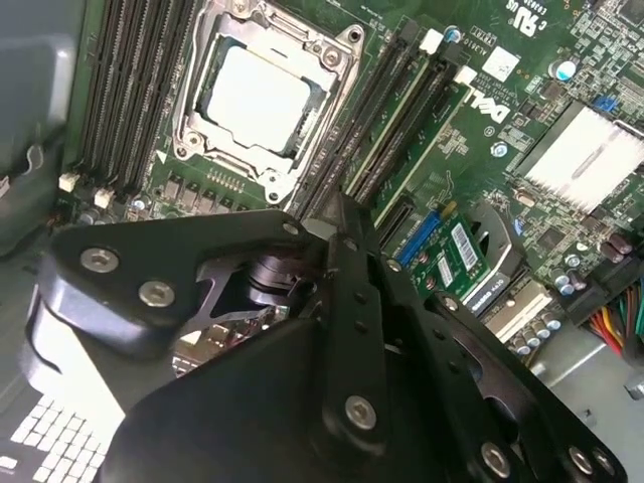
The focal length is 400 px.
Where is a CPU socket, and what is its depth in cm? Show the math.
Position in the image: (269, 81)
Edge pixels: (182, 81), (335, 119)
Size in the image = sqrt((335 - 182)**2 + (119 - 81)**2) = 158 px
Real size ~ 7.8 cm
Distance from the camera = focal length * real size / size in the image = 400 * 7.8 / 158 = 19.7 cm
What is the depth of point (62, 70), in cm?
19.9
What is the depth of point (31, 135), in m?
0.20
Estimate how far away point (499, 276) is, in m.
0.17
